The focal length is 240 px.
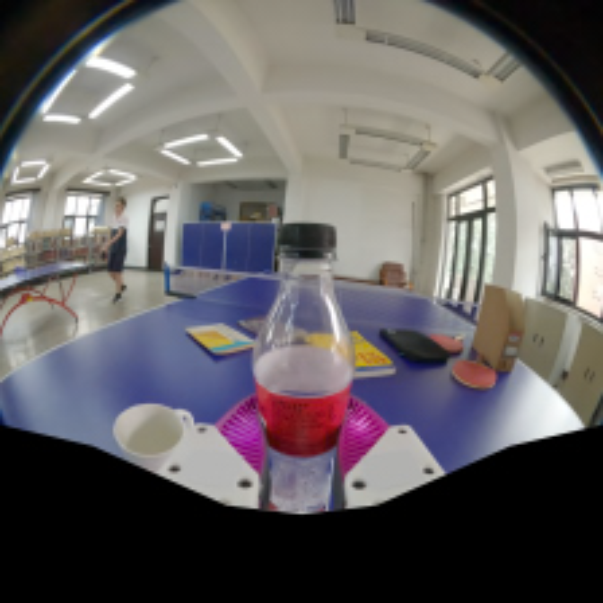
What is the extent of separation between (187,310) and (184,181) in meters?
7.56

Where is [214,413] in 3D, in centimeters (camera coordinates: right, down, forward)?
(-15.0, 19.3, 35.0)

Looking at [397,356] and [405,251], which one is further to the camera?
[405,251]

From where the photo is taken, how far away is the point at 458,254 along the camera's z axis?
4395 millimetres

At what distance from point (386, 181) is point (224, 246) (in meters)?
4.90

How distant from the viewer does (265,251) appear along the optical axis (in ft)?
20.47

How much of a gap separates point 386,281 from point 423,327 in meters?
4.92

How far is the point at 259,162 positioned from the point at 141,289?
4.78m

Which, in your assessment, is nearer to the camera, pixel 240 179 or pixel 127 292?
pixel 127 292

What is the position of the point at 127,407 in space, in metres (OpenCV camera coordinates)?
(-0.310, 0.191, 0.295)

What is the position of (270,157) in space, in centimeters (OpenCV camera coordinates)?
(-90.5, -414.7, 587.1)

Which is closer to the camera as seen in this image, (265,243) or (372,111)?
(372,111)

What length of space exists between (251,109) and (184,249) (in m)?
5.27

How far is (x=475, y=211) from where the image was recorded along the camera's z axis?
3540 mm

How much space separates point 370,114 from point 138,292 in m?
6.19

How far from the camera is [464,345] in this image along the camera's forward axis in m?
0.75

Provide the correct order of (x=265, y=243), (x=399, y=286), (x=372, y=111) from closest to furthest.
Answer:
(x=372, y=111), (x=399, y=286), (x=265, y=243)

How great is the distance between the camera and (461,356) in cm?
65.7

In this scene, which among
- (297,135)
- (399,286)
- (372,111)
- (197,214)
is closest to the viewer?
(372,111)

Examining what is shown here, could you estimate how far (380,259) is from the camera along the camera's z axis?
19.812ft

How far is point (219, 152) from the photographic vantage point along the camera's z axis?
17.742ft

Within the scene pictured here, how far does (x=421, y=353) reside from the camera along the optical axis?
24.56 inches

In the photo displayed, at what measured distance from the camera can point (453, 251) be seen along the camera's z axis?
4645 mm
